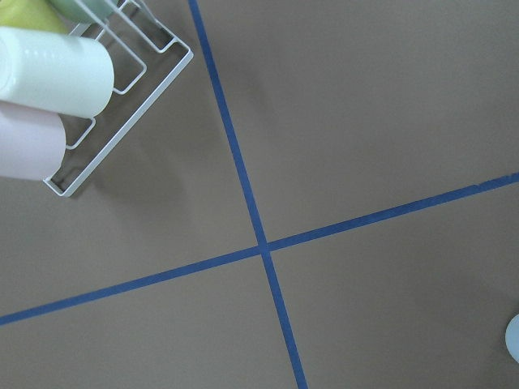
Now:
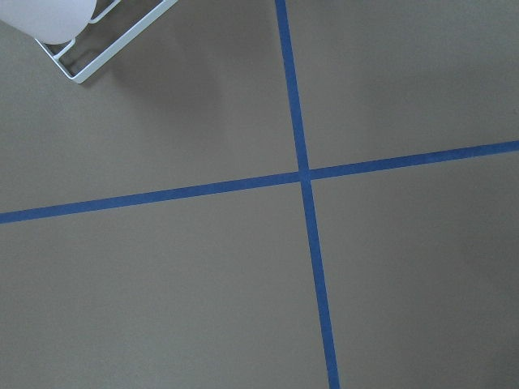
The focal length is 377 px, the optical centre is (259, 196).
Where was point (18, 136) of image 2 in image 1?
[24, 247]
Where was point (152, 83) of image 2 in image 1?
[127, 187]
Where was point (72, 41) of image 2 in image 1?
[59, 165]
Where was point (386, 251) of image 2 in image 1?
[345, 307]
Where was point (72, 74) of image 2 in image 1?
[62, 190]
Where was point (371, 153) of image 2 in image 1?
[318, 221]
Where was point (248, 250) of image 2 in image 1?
[224, 320]
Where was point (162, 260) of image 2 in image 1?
[152, 338]
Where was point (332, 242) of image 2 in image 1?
[296, 305]
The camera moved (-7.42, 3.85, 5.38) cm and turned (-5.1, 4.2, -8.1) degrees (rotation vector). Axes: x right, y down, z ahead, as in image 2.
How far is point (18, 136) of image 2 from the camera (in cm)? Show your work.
Match in image 1: (24, 247)
Lens distortion: small
Corrected for the turn = (24, 247) rotated by (5.1, -4.2, 8.1) degrees = (-18, 178)
Parallax in y = 178 - 136 = 42 px
Pixels from centre = 178 - 196 = -18 px
Depth = (focal length * move down - pixels from centre * move ahead) / parallax = (377 * 3.85 - (-18) * 5.38) / 42 = (1451.45 - (-96.84)) / 42 = 1548.29 / 42 = 36.9 cm
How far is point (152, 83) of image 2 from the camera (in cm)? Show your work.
Match in image 1: (127, 187)
Lens distortion: small
Corrected for the turn = (127, 187) rotated by (5.1, -4.2, 8.1) degrees = (99, 131)
Parallax in x = 99 - 152 = -53 px
Pixels from centre = 99 - 259 = -160 px
Depth = (focal length * move right - pixels from centre * move ahead) / parallax = (377 * (-7.42) - (-160) * 5.38) / (-53) = (-2797.34 - (-860.8)) / (-53) = -1936.54 / (-53) = 36.5 cm
